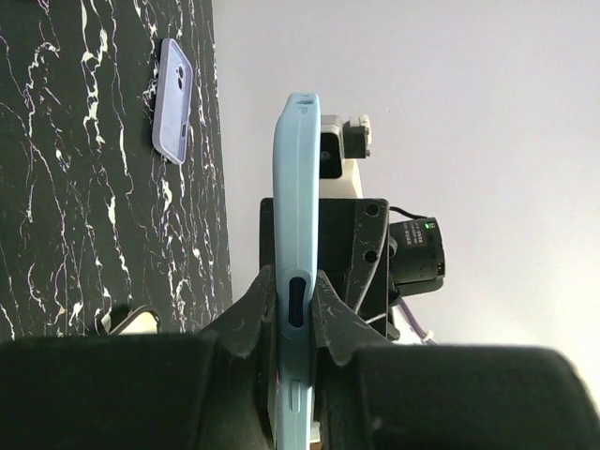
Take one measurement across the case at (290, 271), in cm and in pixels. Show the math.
True size ~ 1.1 cm
Edges: (276, 271), (316, 271)
Size in the image = 316 - 276 = 40 px
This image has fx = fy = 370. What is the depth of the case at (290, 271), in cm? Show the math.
Distance from the camera = focal length * true size / size in the image = 370 * 1.1 / 40 = 10.2 cm
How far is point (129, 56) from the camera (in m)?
0.39
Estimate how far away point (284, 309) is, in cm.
10.5
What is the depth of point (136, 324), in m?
0.39
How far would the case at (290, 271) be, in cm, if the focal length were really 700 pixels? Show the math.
Distance from the camera = focal length * true size / size in the image = 700 * 1.1 / 40 = 19.3 cm
